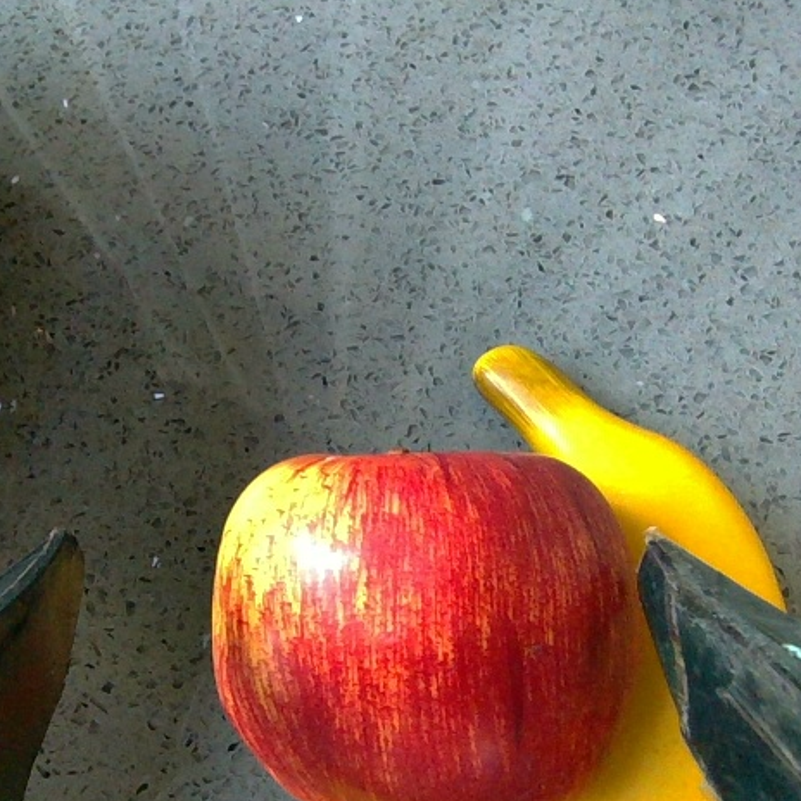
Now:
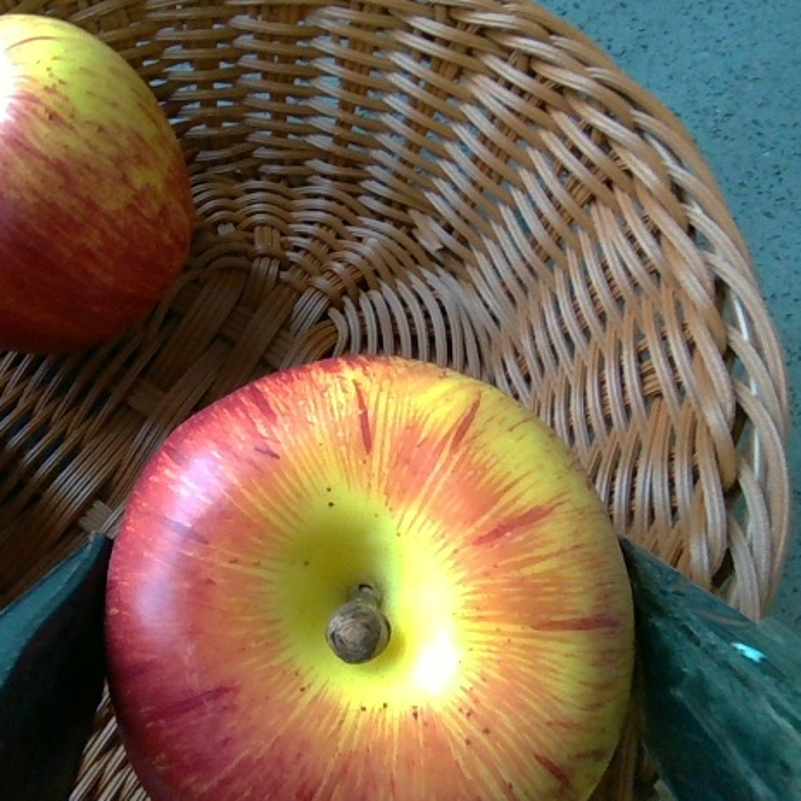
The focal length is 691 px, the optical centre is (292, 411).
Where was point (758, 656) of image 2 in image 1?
on the gripper
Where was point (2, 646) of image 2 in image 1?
on the gripper
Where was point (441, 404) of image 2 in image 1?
out of view
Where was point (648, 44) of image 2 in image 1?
out of view
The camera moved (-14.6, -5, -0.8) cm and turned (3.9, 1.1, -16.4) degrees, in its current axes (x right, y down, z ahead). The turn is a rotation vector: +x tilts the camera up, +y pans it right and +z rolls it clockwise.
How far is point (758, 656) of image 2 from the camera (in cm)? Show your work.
Same point in image 1: it moves with the camera, so can't triangulate
Depth by eye ≈ 7.0 cm
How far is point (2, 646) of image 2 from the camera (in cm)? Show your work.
Same point in image 1: it moves with the camera, so can't triangulate
Depth by eye ≈ 7.2 cm
